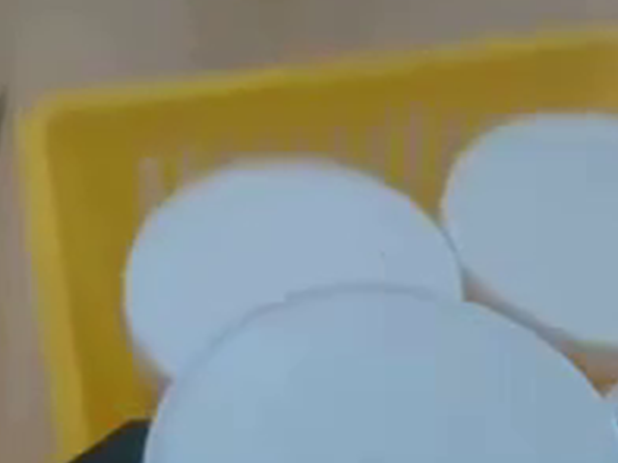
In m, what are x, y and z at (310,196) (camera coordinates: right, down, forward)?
(0.000, -0.005, 0.145)

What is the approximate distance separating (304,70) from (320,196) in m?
0.042

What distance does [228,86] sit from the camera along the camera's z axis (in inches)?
6.95

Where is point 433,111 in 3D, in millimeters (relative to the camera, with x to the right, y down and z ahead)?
(22, -21, 189)

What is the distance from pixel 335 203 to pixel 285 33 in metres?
0.139

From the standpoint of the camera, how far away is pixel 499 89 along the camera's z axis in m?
0.189

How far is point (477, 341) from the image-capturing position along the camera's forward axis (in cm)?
9.5

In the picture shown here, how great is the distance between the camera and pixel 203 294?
131 millimetres

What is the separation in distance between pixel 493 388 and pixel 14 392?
0.130m

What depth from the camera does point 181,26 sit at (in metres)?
0.273

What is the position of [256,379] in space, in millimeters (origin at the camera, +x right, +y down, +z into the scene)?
(-5, 13, 90)

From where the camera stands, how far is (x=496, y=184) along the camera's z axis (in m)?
0.150

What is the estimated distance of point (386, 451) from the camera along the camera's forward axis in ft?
0.281

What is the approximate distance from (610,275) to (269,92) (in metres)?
0.068

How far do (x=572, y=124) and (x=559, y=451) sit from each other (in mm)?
82

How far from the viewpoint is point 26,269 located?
21.7 centimetres

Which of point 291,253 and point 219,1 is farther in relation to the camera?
point 219,1

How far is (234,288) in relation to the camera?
5.22 inches
